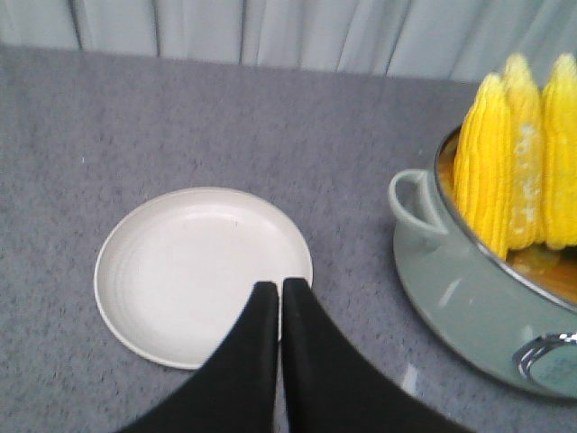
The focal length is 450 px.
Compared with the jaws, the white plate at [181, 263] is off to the left.
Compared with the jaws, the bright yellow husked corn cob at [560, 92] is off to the right.
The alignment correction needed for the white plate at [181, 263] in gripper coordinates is 9.0cm left and 14.9cm down.
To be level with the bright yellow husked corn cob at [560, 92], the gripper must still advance 31.2cm.
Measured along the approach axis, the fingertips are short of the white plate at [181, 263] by 28.4cm.
